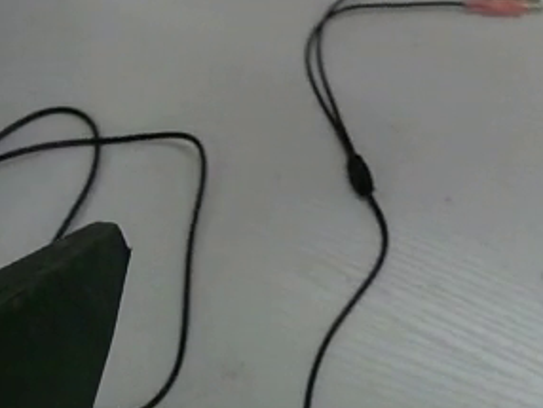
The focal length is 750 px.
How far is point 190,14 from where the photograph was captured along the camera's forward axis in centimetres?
41.9

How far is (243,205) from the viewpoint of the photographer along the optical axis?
15.15 inches

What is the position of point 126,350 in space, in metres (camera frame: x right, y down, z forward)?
(-0.067, 0.068, 0.370)

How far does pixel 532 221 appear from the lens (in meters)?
0.369

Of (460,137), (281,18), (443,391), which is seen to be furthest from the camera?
(281,18)

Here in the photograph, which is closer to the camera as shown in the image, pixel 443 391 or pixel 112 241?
pixel 112 241

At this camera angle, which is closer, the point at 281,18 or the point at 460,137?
the point at 460,137

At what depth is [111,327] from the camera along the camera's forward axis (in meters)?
0.150

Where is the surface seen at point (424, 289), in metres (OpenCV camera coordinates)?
(0.075, 0.041, 0.365)

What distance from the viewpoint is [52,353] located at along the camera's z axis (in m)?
0.122

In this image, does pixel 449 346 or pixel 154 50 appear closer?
pixel 449 346

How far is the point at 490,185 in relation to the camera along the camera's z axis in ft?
1.233

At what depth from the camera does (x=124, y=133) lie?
0.402 meters

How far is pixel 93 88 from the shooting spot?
0.411 metres

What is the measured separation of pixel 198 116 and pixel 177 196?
0.044 meters

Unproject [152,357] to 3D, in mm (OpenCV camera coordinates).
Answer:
(-54, 71, 368)

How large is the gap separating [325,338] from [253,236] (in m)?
0.062

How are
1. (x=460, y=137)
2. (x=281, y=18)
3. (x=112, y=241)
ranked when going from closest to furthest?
(x=112, y=241), (x=460, y=137), (x=281, y=18)

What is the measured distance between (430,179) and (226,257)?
0.109 meters

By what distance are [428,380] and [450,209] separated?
0.084 metres

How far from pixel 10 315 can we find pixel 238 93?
30.4 centimetres

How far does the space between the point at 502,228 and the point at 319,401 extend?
0.401ft

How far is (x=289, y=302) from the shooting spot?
36.9cm
